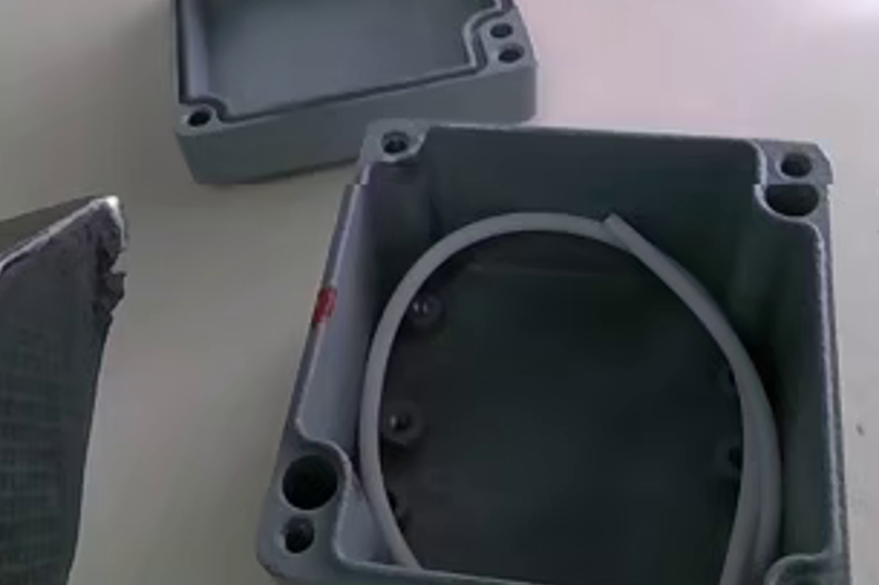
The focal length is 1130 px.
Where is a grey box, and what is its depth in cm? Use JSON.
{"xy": [560, 474], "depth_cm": 18.0}
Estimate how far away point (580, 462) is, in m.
0.180
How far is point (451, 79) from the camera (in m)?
0.228
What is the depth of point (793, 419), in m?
0.157
